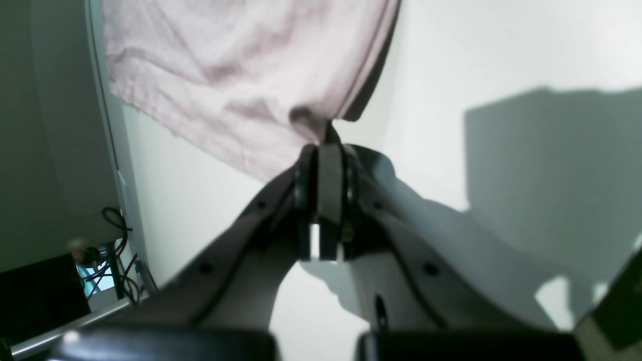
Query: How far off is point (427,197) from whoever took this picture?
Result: 10.6cm.
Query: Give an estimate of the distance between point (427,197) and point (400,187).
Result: 1.1cm.
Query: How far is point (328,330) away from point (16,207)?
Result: 76.2cm.
